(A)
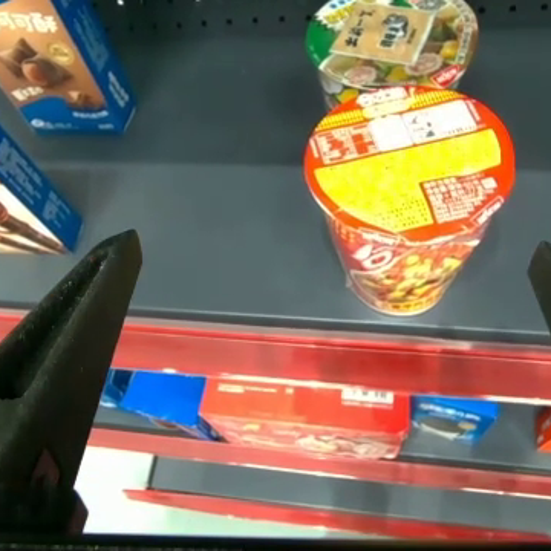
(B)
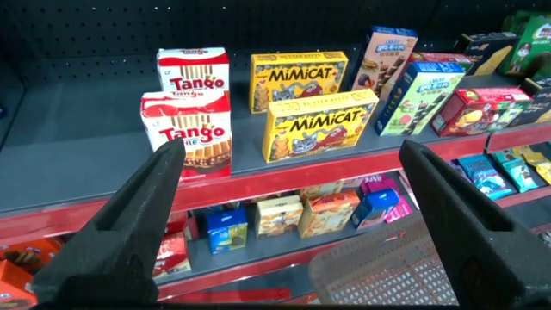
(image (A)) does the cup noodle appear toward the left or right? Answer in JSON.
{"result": "right"}
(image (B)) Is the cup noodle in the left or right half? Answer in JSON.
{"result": "left"}
